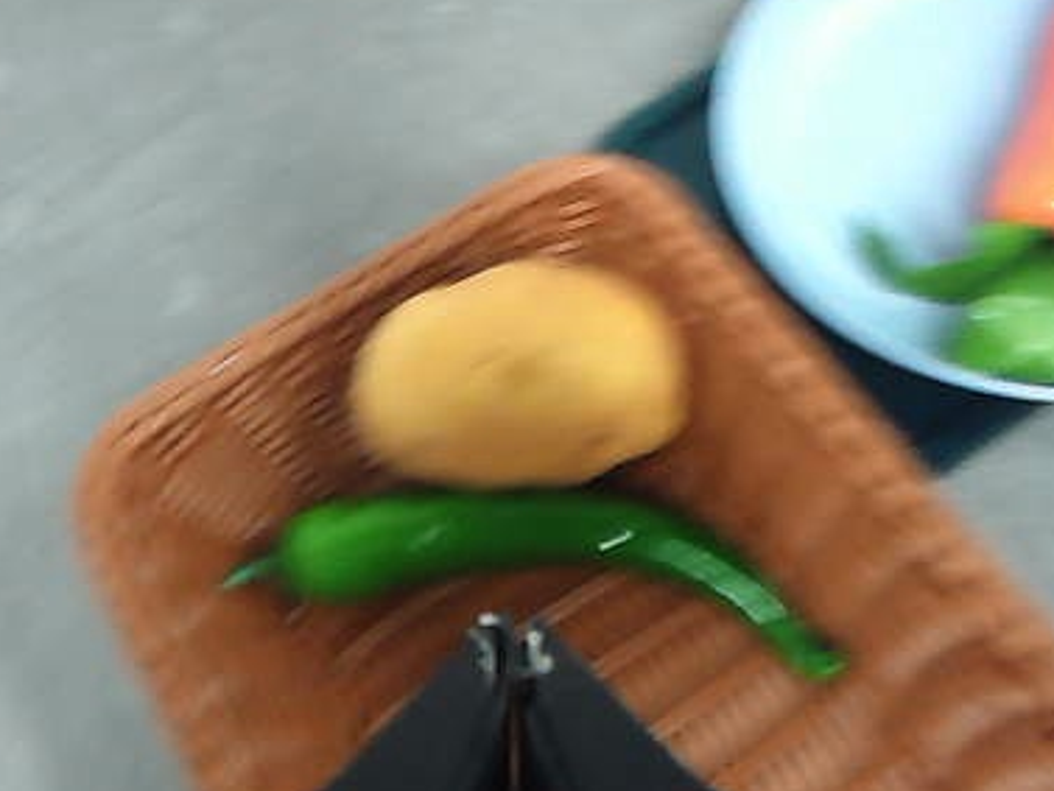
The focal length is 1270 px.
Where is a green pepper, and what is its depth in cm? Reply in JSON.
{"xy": [345, 546], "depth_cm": 36.3}
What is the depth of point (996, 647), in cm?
30.5
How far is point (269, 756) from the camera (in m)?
0.34
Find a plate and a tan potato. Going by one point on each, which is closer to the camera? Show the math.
Plate: pixel (879, 54), depth ≈ 44.3 cm
Tan potato: pixel (532, 370), depth ≈ 34.3 cm
Depths: 34.3 < 44.3
Closer: tan potato
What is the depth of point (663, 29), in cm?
46.9
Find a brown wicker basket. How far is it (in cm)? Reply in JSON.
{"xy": [974, 767], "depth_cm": 32.4}
